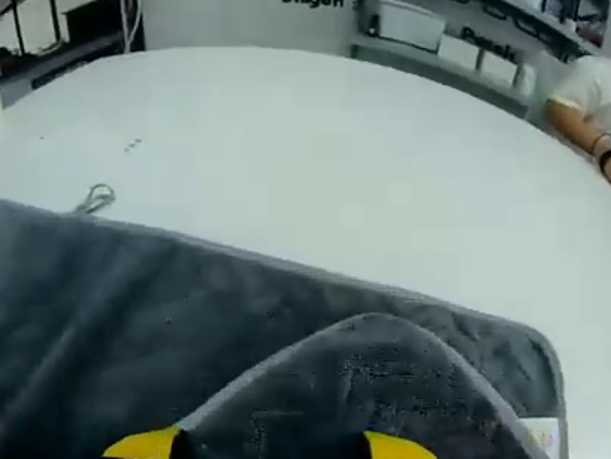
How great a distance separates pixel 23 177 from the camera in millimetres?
251

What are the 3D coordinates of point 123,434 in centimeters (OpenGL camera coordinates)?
(-7.6, -8.5, -9.6)

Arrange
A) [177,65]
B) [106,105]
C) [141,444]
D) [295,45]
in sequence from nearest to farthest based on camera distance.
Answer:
[141,444] < [106,105] < [177,65] < [295,45]

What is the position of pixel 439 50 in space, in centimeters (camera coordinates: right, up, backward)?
(82.5, 110.2, -155.3)

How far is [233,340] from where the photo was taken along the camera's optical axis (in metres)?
0.14

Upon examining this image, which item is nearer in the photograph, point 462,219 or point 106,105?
point 462,219

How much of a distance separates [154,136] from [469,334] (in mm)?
335

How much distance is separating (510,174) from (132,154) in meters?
0.44

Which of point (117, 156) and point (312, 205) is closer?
point (312, 205)

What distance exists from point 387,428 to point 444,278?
0.11 m

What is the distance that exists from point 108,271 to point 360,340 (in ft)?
0.49

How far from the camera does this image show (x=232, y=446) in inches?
3.87

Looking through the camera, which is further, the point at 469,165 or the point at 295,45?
the point at 295,45

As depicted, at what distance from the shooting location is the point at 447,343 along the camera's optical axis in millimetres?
152

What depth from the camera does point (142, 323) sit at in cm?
13.8

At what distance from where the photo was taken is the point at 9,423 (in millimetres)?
81

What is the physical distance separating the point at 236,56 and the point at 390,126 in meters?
0.46

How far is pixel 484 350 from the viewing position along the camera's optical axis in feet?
0.49

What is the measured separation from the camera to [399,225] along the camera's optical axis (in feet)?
0.75

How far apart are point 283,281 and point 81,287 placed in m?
0.12

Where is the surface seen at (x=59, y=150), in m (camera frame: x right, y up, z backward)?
(-0.291, 0.116, -0.293)

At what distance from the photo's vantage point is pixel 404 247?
0.21 meters

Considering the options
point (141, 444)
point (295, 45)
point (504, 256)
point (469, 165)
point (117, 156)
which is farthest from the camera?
point (295, 45)
